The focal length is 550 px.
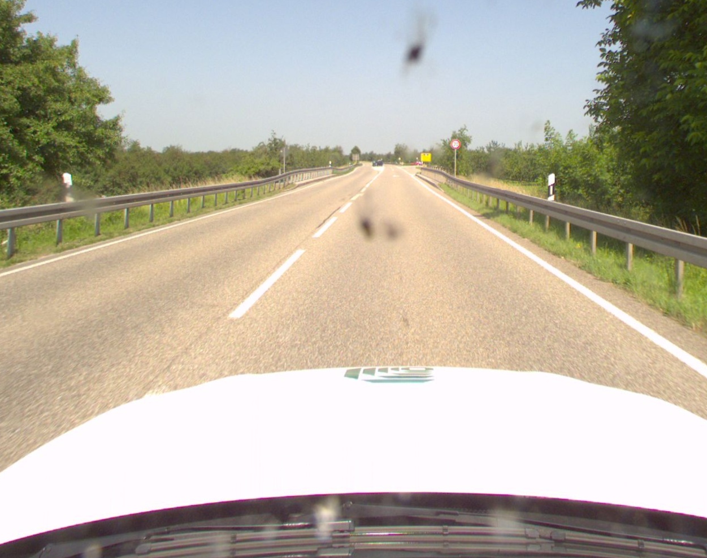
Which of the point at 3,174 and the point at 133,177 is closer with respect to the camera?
the point at 3,174

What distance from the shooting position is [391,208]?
18.5 metres

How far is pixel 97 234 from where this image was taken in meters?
13.2

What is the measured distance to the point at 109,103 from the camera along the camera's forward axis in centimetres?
1595

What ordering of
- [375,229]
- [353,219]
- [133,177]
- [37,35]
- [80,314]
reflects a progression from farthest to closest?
[133,177] > [37,35] > [353,219] > [375,229] > [80,314]

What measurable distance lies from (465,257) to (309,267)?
2.52m

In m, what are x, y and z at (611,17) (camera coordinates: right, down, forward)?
(5.49, -5.40, 10.50)

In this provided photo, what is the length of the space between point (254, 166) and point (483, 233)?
5548cm

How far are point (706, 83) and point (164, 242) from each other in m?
9.98

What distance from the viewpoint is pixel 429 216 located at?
51.3 ft

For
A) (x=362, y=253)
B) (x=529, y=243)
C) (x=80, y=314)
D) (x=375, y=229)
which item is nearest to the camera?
(x=80, y=314)

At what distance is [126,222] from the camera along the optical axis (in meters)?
15.2

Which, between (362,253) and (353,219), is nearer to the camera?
(362,253)

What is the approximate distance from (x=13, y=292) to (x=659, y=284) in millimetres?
7534

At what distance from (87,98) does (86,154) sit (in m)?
1.54

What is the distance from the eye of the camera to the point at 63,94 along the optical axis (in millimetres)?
15139

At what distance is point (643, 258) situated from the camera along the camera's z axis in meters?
9.28

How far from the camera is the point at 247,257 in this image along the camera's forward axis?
9078mm

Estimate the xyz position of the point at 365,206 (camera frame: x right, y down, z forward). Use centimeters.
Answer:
(47, -255, 1938)

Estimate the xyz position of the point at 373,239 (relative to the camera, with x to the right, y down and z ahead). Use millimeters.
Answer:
(415, -796, 10982)

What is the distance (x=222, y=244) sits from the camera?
411 inches

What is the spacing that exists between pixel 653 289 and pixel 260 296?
445 cm

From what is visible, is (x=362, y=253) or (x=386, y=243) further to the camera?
(x=386, y=243)
